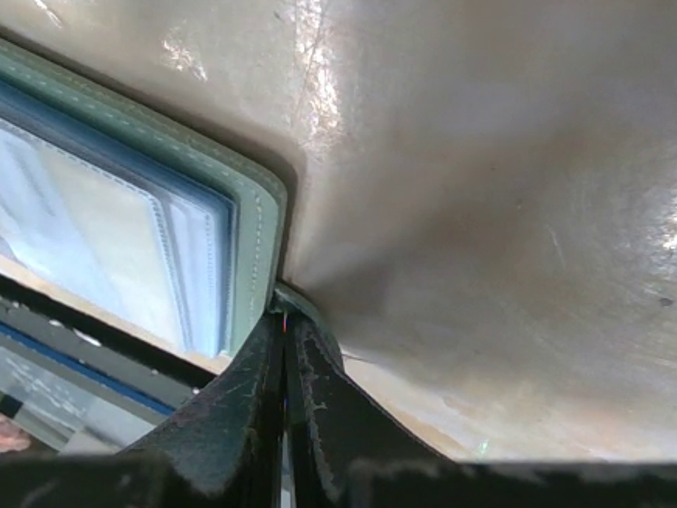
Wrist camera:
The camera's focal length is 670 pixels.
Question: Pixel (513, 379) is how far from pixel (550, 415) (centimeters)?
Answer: Approximately 1.4 centimeters.

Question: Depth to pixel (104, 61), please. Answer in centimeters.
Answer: Approximately 9.7 centimeters.

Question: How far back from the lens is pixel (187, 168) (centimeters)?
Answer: Around 10.2 centimeters.

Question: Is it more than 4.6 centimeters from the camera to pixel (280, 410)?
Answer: yep

